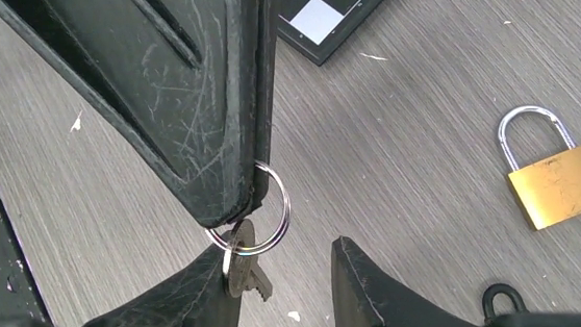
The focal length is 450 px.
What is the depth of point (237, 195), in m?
0.10
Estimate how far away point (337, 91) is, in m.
0.41
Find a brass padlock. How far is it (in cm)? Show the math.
Pixel: (560, 186)
Edges: (521, 106), (575, 215)
Apparent span = √((575 − 521)² + (215 − 106)²) = 122 px
Real span ≈ 9.9 cm
Depth = focal length × real span / apparent span = 450 × 9.9 / 122 = 36.5 cm
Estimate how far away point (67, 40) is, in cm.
10.1
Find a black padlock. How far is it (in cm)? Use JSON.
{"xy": [496, 290], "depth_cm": 34.4}
